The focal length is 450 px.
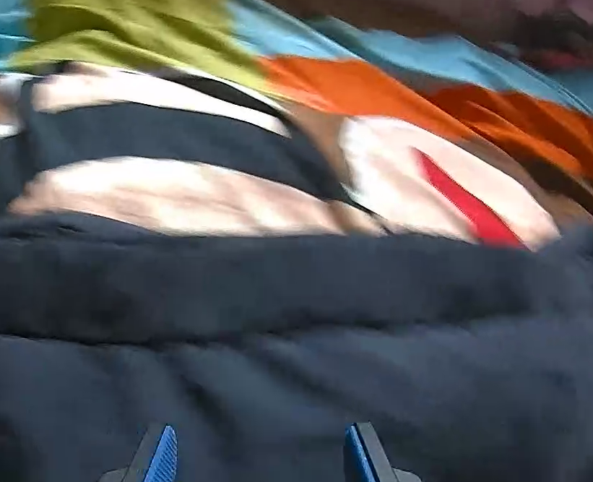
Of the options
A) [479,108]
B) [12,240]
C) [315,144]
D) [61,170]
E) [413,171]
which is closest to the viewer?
[12,240]

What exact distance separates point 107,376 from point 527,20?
1229 millimetres

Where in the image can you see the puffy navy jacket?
(295,354)

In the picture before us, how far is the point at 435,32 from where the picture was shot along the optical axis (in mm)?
837

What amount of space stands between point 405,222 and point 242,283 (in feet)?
0.878

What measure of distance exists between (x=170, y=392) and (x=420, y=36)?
840mm

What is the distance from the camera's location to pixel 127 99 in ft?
1.192

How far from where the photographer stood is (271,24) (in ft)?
2.100

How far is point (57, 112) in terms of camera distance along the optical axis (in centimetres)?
33.9

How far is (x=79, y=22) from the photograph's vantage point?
0.519 m

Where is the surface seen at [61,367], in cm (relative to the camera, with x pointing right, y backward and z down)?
(-11.0, -18.1, 5.6)

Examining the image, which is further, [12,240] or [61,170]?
[61,170]

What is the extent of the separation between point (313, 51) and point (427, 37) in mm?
313

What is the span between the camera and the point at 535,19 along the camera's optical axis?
934 millimetres

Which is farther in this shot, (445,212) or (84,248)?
(445,212)

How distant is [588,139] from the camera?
730 millimetres

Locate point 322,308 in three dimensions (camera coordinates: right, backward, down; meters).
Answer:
(0.013, -0.221, 0.034)

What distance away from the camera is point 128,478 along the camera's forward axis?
8.1cm
